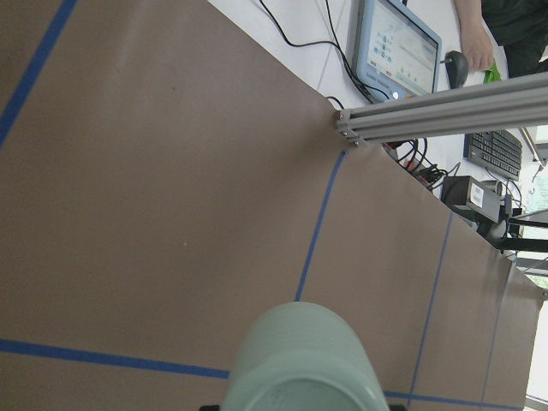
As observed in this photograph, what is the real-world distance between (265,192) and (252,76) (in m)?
0.144

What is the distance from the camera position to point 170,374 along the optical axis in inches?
17.00

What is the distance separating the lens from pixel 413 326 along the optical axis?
779 millimetres

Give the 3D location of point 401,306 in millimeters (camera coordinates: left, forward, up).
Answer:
(-238, 744, -185)

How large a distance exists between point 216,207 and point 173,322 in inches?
5.32

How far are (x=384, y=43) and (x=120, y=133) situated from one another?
62.4 centimetres

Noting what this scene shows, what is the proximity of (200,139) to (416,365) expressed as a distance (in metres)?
0.640

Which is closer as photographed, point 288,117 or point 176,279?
point 176,279

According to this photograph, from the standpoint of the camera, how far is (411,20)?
0.870 m

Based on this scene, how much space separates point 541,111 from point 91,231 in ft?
1.548

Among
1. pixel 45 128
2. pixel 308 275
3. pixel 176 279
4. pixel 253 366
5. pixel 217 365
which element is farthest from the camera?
pixel 308 275

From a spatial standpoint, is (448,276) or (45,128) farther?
(448,276)

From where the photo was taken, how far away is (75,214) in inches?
14.29

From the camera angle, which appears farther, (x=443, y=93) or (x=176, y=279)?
(x=443, y=93)

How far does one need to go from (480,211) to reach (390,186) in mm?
505

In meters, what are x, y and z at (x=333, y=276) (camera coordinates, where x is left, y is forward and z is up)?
(-0.091, 0.610, -0.106)

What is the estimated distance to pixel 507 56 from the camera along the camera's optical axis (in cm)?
136.1

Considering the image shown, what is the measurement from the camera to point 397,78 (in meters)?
0.845

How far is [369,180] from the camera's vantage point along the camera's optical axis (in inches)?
25.98

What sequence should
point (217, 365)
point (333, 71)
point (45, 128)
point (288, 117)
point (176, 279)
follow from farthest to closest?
1. point (333, 71)
2. point (288, 117)
3. point (217, 365)
4. point (176, 279)
5. point (45, 128)

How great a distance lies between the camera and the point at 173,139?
425 millimetres

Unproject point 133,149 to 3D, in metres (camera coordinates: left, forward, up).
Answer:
(0.141, 0.397, 0.058)

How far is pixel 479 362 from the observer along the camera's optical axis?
1.010m
